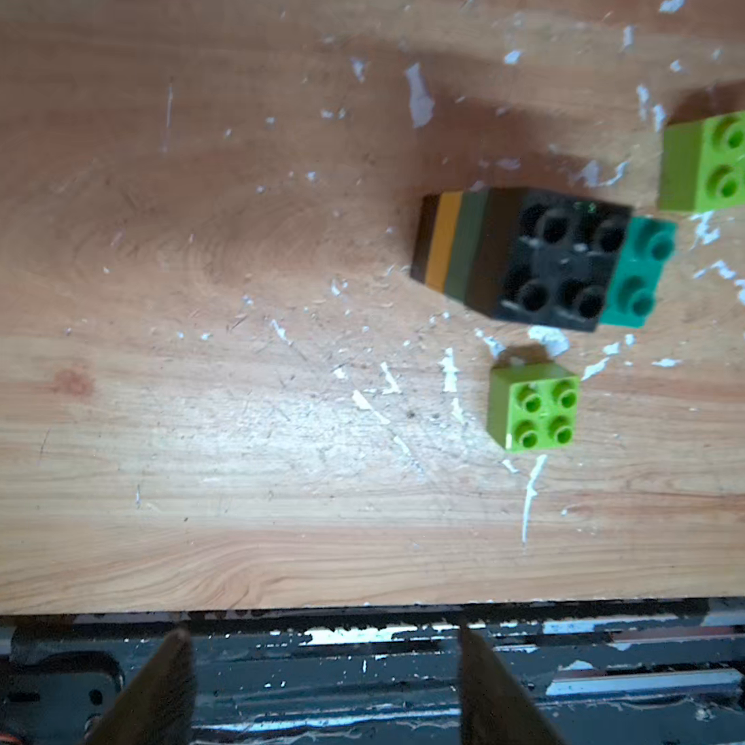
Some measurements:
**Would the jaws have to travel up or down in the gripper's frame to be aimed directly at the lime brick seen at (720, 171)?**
Up

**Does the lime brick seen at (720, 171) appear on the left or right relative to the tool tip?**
Right

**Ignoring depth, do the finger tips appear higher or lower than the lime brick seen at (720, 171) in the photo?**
Lower

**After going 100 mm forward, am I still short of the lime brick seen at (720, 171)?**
Yep

